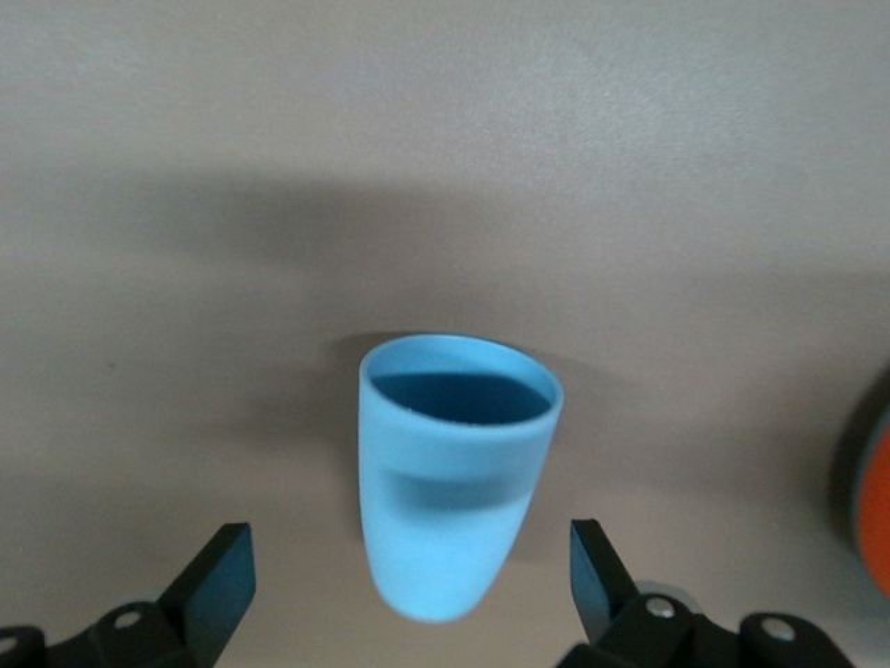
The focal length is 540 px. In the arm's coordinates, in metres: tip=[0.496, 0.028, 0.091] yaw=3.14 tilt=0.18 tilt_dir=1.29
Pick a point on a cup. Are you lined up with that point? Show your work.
Cup: at (452, 487)
Going straight down, the gripper lands at: (422, 474)
Gap right in the image ~ 0.011 m
Gap up in the image ~ -0.005 m
Image right, in the arm's axes = (cos(yaw), sin(yaw)) = (cos(3.14), sin(3.14)) = (-1.000, 0.002)
Image up, in the arm's axes = (-sin(yaw), cos(yaw)) = (-0.002, -1.000)
Move = gap right * image right + gap up * image up = 0.011 * (-1.000, 0.002) + (-0.005) * (-0.002, -1.000) = (-0.011, 0.005) m
Goal = tip + move = (0.496, 0.028) + (-0.011, 0.005) = (0.485, 0.033) m
Length of the move = sqrt((-0.011)**2 + 0.005**2) = 0.012 m
Lined up (within 0.02 m)? 0.012 < 0.02, so yes
